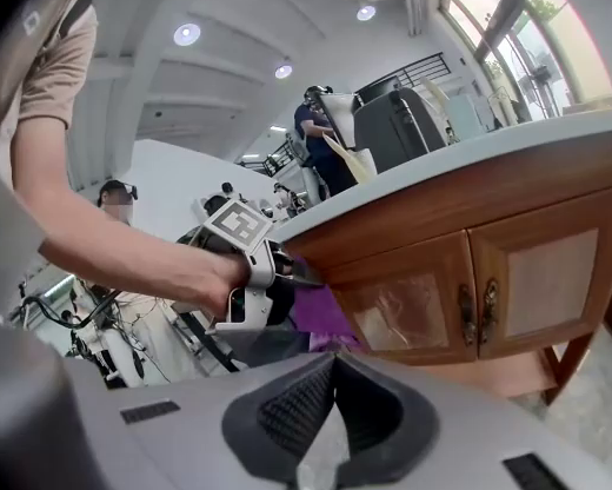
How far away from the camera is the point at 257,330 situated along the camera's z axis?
0.627ft

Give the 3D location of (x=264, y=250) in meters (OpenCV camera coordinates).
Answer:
(-0.051, 0.006, 0.220)

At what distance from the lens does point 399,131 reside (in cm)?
68.6

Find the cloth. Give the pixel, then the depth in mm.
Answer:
(326,315), 275 mm

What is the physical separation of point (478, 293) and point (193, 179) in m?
4.64

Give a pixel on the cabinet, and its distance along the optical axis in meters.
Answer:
(473, 264), 0.173 meters

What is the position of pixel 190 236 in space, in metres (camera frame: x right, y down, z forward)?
(-1.412, -0.134, 2.047)

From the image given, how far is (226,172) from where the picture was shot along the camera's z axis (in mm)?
4361

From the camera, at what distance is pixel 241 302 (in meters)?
0.20

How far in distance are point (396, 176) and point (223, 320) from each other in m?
0.26

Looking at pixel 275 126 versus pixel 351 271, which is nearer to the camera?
pixel 351 271

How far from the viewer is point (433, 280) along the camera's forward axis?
0.704 feet

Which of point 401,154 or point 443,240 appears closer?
point 443,240

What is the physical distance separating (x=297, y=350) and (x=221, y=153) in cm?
838.1

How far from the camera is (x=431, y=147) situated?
2.154 feet

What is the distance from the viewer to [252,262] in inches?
8.20

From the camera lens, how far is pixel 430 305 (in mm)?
231

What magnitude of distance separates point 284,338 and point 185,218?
332.3cm

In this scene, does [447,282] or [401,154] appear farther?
[401,154]
